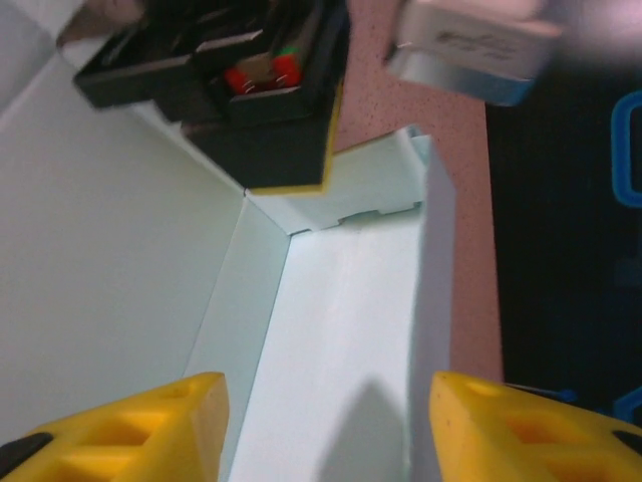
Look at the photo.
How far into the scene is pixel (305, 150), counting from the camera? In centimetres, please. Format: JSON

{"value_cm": 14.3}

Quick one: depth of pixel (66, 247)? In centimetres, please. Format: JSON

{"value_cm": 15.2}

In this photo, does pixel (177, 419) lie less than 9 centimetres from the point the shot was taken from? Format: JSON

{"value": true}

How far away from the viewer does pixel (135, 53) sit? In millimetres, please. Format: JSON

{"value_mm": 116}

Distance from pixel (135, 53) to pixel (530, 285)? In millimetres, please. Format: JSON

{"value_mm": 567}

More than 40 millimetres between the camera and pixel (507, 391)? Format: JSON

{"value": true}

